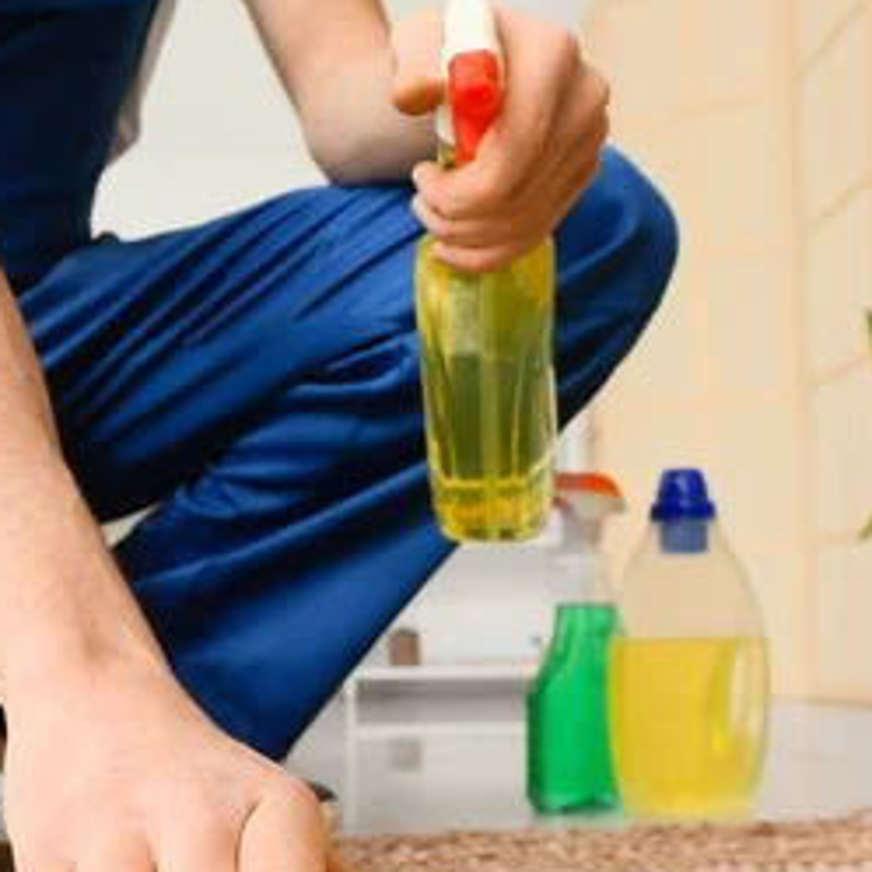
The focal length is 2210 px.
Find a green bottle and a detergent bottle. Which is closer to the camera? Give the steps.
Green bottle: pixel (576, 663), depth ≈ 171.2 cm
Detergent bottle: pixel (485, 330), depth ≈ 100.2 cm
Depths: 100.2 < 171.2
Answer: detergent bottle
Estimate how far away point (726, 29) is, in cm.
378.1
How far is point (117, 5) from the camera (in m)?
1.27
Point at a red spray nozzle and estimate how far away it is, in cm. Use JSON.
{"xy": [471, 75], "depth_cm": 85.7}
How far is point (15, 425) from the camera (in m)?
0.83
